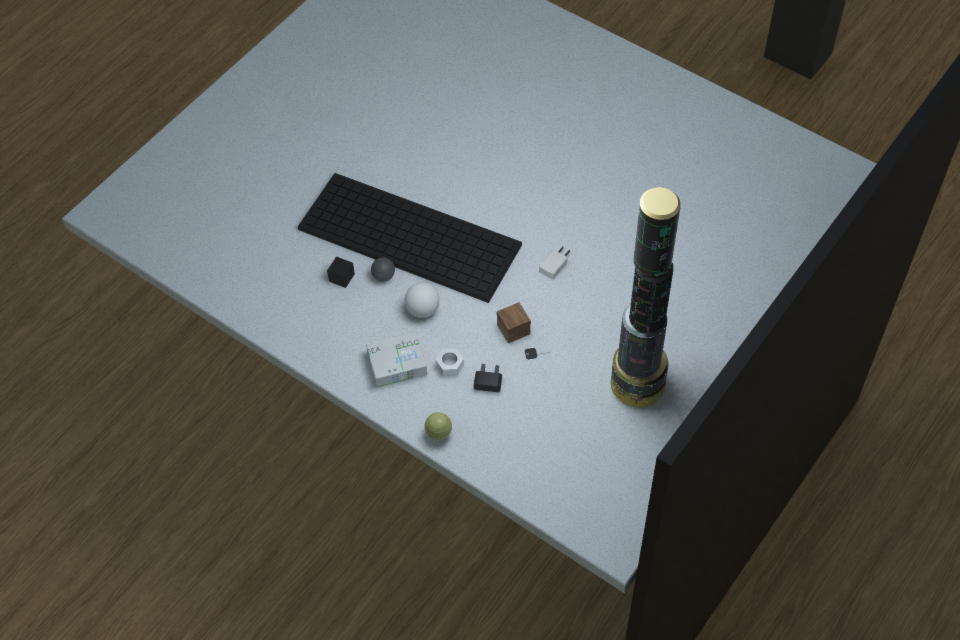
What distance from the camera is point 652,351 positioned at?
210.2 centimetres

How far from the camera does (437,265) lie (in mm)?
2358

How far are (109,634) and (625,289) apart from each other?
1.243 m

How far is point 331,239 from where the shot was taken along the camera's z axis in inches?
94.45

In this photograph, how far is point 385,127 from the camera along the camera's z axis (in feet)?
8.372

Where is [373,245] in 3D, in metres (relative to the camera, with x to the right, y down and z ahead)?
(-0.178, -0.124, 2.384)

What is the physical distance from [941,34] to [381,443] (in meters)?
1.807

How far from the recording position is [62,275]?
326.2 centimetres

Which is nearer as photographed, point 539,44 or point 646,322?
point 646,322

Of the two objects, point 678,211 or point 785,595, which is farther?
point 785,595

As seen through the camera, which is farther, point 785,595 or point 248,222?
point 785,595

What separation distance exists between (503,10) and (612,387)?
2.825ft

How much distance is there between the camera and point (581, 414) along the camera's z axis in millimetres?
2214

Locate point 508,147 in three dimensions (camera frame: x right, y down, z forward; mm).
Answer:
(50, -304, 2520)

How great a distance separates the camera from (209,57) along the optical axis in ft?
11.930

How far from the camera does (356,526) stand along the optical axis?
9.499 ft

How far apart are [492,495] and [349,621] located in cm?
77.0
